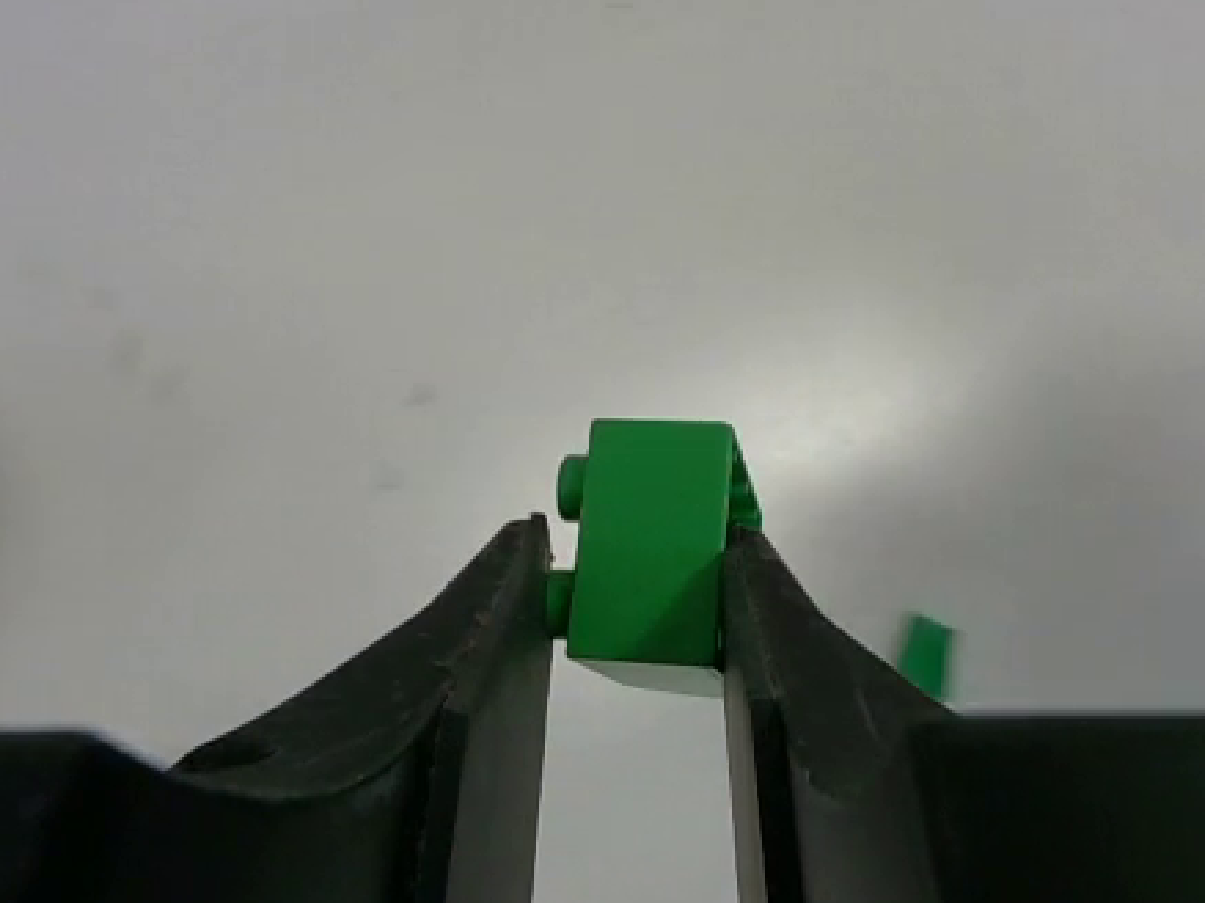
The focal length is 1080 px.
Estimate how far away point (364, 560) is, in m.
0.36
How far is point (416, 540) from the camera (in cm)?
36.4
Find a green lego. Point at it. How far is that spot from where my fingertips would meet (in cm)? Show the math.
Where the fingertips would meet: pixel (638, 551), depth ≈ 14.9 cm
Green lego: pixel (656, 496), depth ≈ 13.8 cm
Ahead = object depth - fingertip depth = 13.8 - 14.9 = -1.1 cm
Right of the fingertips ≈ 0.3 cm
Down from the fingertips ≈ -0.8 cm
Straight-line distance = √(ahead² + right² + down²) = √((-1.1)² + 0.3² + (-0.8)²) = 1.4 cm
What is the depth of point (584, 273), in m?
0.40
